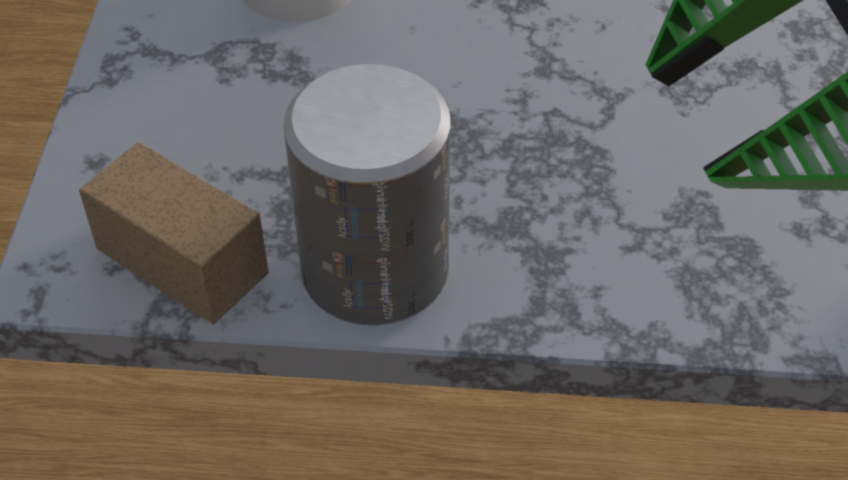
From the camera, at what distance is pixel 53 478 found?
164.2cm

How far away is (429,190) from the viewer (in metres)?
0.595

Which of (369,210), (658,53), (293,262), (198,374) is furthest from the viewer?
(198,374)

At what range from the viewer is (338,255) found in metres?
0.614

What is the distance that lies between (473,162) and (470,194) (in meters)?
0.023

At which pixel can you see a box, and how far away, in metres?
(176, 231), 0.634 metres

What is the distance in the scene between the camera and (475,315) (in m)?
0.659

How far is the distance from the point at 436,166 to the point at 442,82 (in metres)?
0.187

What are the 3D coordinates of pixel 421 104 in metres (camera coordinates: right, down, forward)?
(-0.001, -0.060, 0.597)

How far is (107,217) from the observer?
0.652 meters

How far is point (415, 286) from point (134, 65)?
0.815ft

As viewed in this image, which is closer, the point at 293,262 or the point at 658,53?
the point at 658,53

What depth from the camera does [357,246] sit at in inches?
23.82

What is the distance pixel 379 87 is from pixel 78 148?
214 millimetres

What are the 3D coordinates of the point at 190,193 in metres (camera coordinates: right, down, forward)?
(-0.113, -0.022, 0.649)

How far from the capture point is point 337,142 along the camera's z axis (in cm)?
58.2

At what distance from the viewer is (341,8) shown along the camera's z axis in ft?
2.653

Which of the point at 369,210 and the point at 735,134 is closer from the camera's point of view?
the point at 369,210
